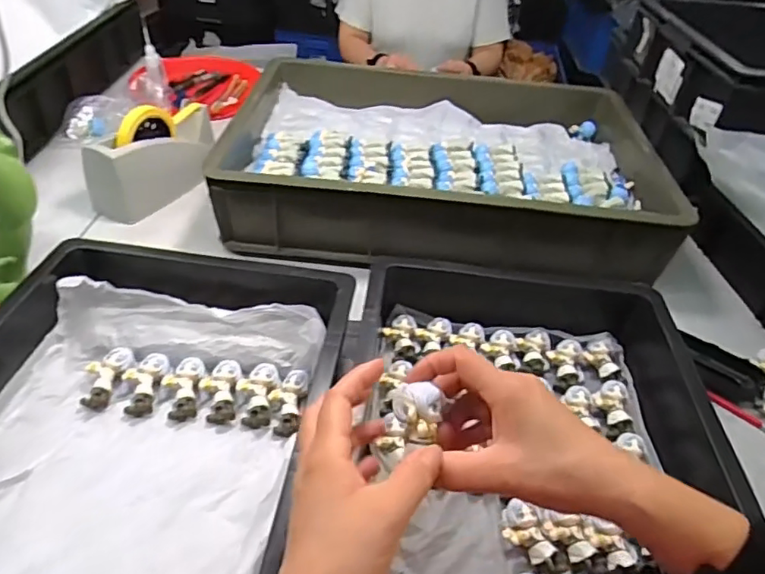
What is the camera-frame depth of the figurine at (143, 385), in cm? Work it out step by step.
Opposite edges: (155, 352), (128, 415)
Physical size parallel to the image plane ≈ 6.5 cm
Size in pixels = √((155 − 128)² + (415 − 352)²) = 69 px
Focal length ≈ 540 px
Depth = focal length × physical size / size in pixels = 540 × 6.5 / 69 = 50.9 cm
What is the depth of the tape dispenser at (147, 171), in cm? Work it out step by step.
Opposite edges: (81, 148), (211, 147)
Physical size parallel to the image plane ≈ 18.4 cm
Size in pixels = √((211 − 81)² + (148 − 147)²) = 130 px
Depth = focal length × physical size / size in pixels = 540 × 18.4 / 130 = 76.4 cm
